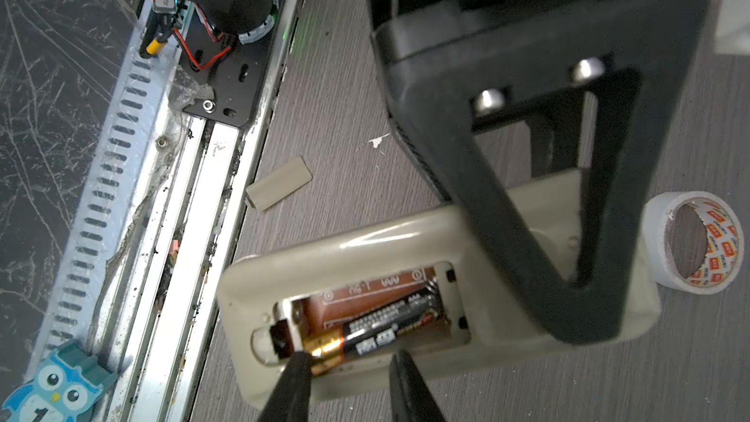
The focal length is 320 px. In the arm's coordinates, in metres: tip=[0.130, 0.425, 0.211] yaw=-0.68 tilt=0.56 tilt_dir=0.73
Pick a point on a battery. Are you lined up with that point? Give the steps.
Battery: pixel (368, 332)
Spot straight below the gripper: (347, 362)
Error right in the picture ≈ 0.006 m
Error up in the picture ≈ 0.009 m
Picture right, in the arm's axes = (cos(yaw), sin(yaw)) = (cos(-0.68), sin(-0.68)) = (0.778, -0.629)
Picture up, in the arm's axes = (-sin(yaw), cos(yaw)) = (0.629, 0.778)
Move = error right × picture right + error up × picture up = 0.006 × (0.778, -0.629) + 0.009 × (0.629, 0.778) = (0.010, 0.003) m
Target = tip + move = (0.130, 0.425) + (0.010, 0.003) = (0.140, 0.428) m
Distance to move = √(0.010² + 0.003²) = 0.010 m
Lined up (within 0.02 m)? 0.010 < 0.02, so yes
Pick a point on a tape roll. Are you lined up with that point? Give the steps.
Tape roll: pixel (719, 269)
Spot straight below the gripper: (347, 362)
Error right in the picture ≈ 0.388 m
Error up in the picture ≈ -0.009 m (measured in the arm's xy plane; from this camera angle, the point appears above the landing spot)
Picture right, in the arm's axes = (cos(yaw), sin(yaw)) = (cos(-0.68), sin(-0.68)) = (0.778, -0.629)
Picture up, in the arm's axes = (-sin(yaw), cos(yaw)) = (0.629, 0.778)
Move = error right × picture right + error up × picture up = 0.388 × (0.778, -0.629) + (-0.009) × (0.629, 0.778) = (0.296, -0.251) m
Target = tip + move = (0.130, 0.425) + (0.296, -0.251) = (0.426, 0.174) m
Distance to move = √(0.296² + (-0.251)²) = 0.388 m
Lined up (within 0.02 m)? 0.388 ≥ 0.02, so no
